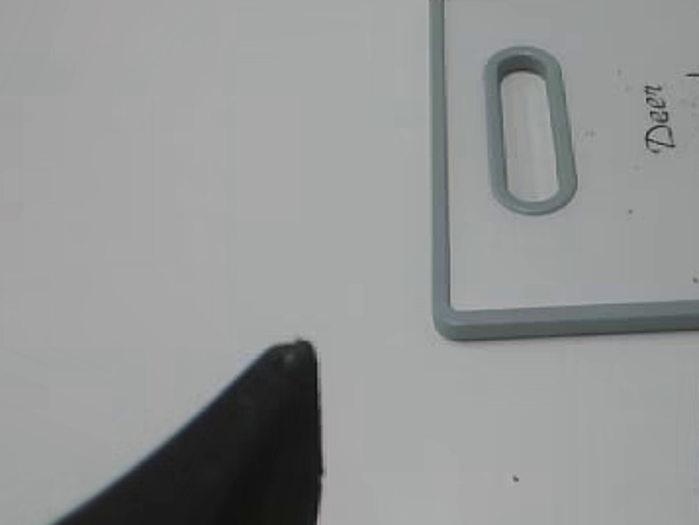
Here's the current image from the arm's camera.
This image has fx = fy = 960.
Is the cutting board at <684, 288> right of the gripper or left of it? right
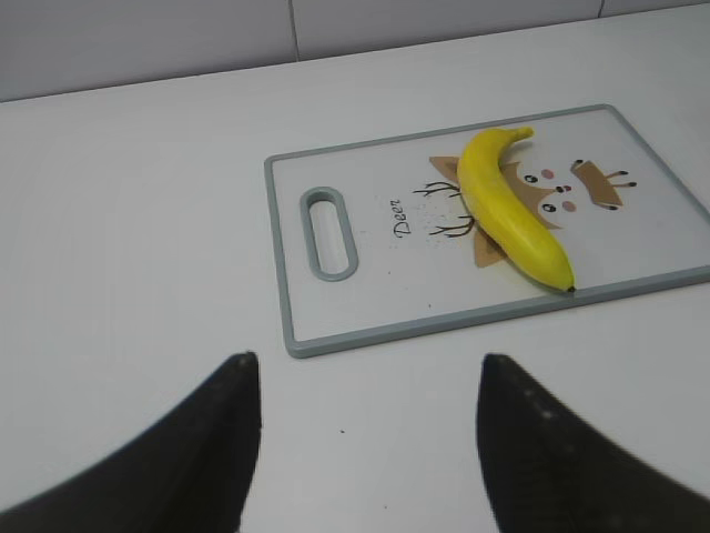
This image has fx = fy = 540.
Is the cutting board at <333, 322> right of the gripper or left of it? left
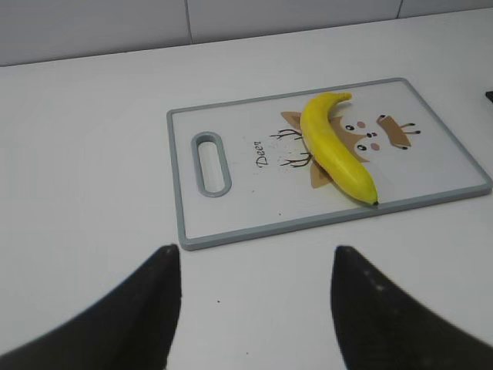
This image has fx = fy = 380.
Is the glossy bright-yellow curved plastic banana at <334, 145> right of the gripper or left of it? right
